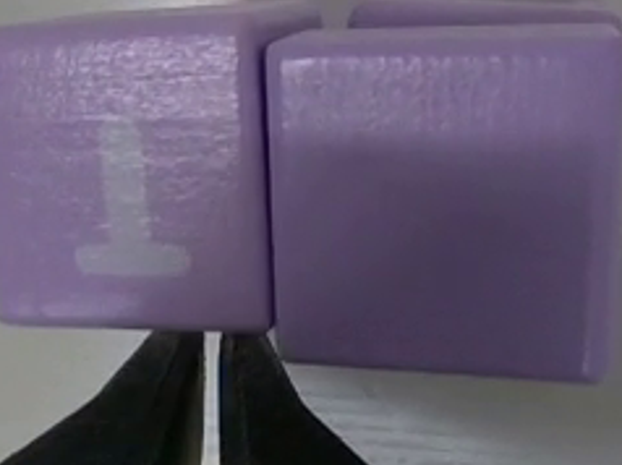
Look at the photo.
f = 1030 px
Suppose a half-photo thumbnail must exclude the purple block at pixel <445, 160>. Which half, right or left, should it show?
left

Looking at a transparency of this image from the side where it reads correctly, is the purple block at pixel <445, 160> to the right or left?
right

